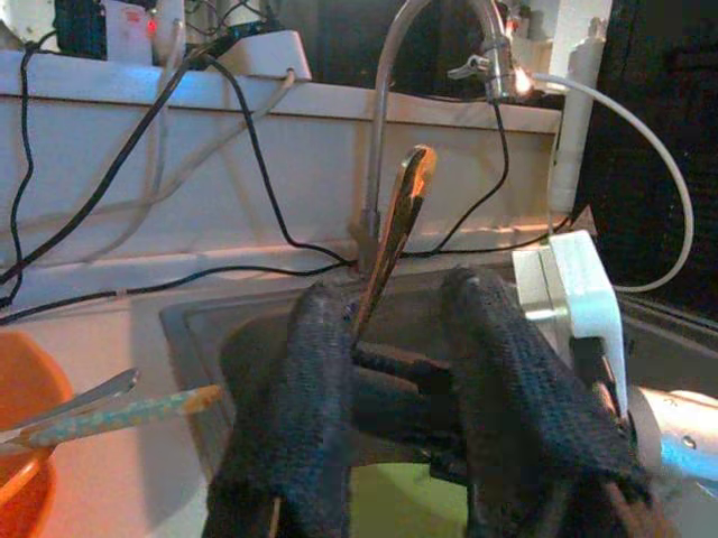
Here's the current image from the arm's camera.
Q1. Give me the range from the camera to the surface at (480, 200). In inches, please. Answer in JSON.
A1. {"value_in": 27.3}

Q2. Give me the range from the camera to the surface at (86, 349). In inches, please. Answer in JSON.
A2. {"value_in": 15.1}

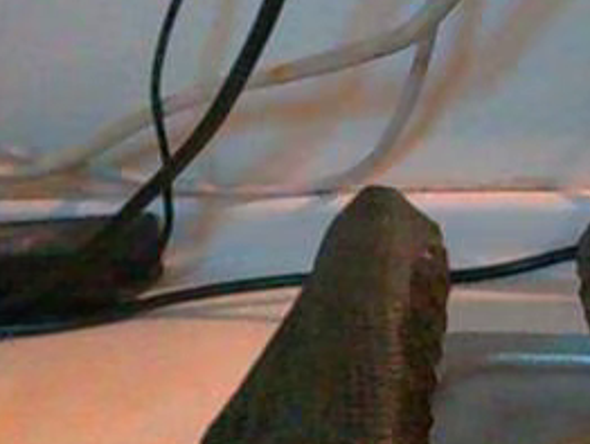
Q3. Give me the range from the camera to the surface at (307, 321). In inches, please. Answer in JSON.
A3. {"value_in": 3.0}

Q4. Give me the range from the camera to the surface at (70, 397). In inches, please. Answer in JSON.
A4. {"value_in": 13.4}

